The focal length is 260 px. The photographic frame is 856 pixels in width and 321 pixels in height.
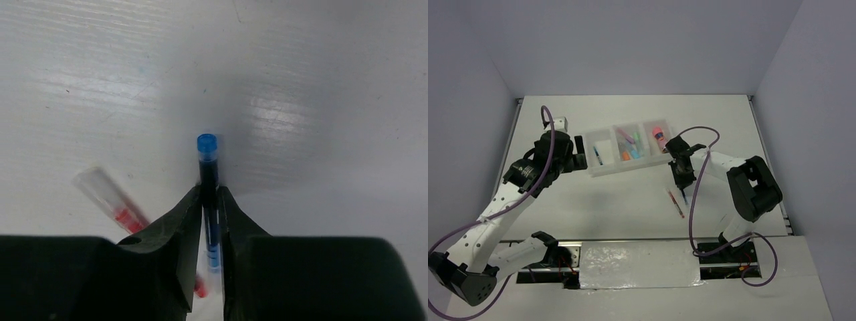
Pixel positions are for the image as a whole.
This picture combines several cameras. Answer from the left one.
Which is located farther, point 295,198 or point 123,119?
point 295,198

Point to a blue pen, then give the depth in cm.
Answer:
[208, 168], 13.1 cm

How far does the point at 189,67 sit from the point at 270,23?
35 mm

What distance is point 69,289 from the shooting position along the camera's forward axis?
3.0 cm

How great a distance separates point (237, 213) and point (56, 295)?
0.245 ft

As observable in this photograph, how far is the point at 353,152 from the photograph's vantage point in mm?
132

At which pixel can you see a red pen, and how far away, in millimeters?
(115, 204), 150 millimeters

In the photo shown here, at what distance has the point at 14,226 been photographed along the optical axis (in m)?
0.16

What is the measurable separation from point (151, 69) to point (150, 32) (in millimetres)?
14

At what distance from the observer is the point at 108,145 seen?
12.6 centimetres

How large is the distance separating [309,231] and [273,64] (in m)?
0.11

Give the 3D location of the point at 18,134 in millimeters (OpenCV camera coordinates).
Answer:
(-94, -11, 121)

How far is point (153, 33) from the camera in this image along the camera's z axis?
97 millimetres

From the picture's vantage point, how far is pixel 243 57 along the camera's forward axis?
10.3cm

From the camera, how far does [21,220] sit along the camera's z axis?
15.7 cm

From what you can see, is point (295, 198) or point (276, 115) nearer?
point (276, 115)

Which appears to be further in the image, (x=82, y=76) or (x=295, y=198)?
(x=295, y=198)

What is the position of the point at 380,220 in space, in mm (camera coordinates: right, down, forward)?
(103, 40, 166)

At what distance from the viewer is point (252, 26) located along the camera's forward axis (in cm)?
9.6
